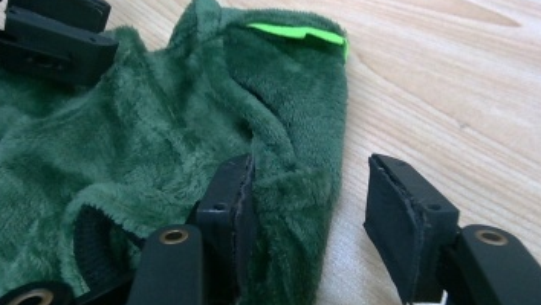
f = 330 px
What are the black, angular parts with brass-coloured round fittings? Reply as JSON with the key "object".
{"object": "gripper jaws"}
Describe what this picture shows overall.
A piece of dark green plush fabric lies on a pale surface with a wood grain. A bright green strip shows near its top edge. Black gripper parts come in from the left and the bottom of the view.
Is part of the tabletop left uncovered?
Yes, part of the tabletop is bare on the right side.
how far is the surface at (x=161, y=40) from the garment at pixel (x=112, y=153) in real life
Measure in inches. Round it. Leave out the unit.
4
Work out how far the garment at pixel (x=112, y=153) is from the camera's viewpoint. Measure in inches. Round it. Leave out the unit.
5
